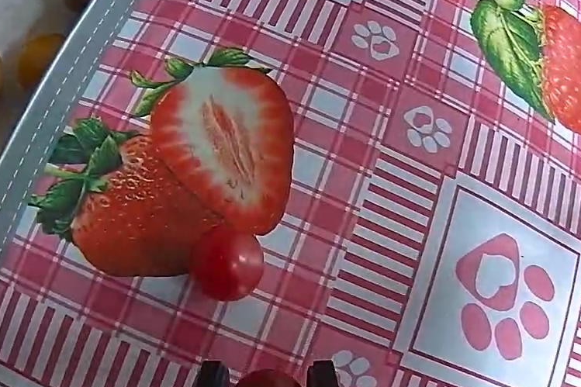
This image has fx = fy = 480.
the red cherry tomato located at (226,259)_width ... 0.021m
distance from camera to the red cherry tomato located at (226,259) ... 0.130m
